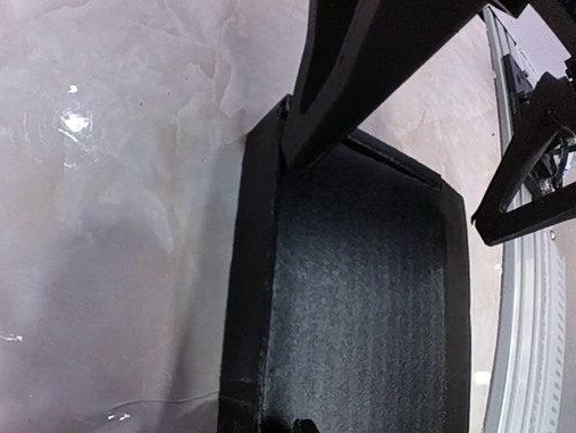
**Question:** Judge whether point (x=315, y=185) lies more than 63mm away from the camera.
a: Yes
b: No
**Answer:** a

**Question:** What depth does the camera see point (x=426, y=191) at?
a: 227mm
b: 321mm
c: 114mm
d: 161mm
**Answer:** d

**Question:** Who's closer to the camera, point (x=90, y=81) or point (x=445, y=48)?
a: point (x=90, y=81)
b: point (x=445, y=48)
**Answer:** a

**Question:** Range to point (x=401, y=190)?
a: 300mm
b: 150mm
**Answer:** b

